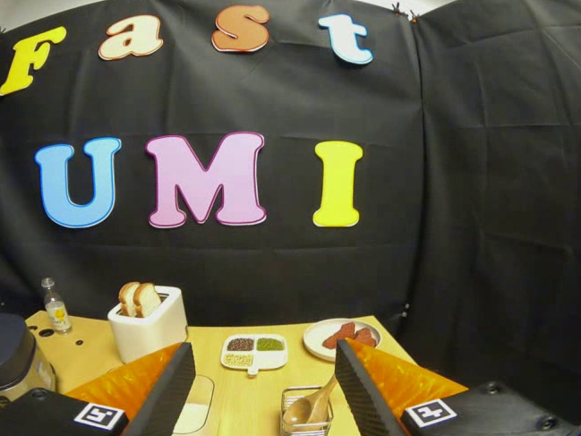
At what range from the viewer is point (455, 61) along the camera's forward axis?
2.643ft

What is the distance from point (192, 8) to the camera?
2.366ft

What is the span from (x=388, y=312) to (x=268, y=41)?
1219mm

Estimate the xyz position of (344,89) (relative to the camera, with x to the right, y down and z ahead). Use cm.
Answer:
(19.9, -51.2, 91.9)

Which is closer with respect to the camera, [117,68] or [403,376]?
[403,376]

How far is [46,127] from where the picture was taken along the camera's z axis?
638mm

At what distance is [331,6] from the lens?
88.3cm

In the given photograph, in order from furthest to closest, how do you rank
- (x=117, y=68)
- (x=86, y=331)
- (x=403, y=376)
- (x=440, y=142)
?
(x=440, y=142)
(x=117, y=68)
(x=86, y=331)
(x=403, y=376)

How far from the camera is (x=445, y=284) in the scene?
903 mm

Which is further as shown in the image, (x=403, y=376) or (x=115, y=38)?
(x=115, y=38)

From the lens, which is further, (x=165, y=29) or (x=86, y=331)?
(x=165, y=29)

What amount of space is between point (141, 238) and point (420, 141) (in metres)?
1.057

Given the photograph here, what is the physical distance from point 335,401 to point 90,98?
1.119 metres

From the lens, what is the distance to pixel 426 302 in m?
0.967

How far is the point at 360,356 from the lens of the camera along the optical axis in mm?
119

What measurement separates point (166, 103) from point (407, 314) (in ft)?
4.019

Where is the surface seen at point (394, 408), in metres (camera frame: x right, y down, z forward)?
(0.037, 0.073, 0.073)

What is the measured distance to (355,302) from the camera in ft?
3.250

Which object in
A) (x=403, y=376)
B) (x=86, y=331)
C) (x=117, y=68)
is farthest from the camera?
(x=117, y=68)

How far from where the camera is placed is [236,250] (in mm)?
852

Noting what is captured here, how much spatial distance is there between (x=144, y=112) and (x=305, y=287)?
814mm

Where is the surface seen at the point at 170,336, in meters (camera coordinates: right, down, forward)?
(-0.267, 0.308, 0.566)

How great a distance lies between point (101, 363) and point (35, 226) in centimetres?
55.6
